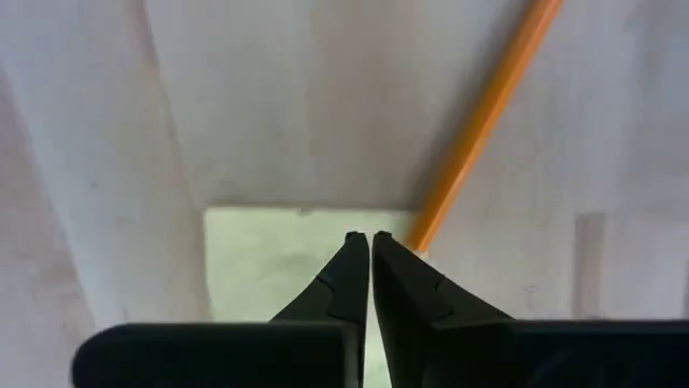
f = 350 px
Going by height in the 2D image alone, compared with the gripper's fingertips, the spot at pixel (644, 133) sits higher.
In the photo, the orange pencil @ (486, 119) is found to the right of the gripper.
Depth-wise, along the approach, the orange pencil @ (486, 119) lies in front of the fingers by 20 mm.
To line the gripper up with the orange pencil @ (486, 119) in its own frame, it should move 36 mm to the right and 38 mm up.
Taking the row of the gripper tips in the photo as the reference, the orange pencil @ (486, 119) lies above it.
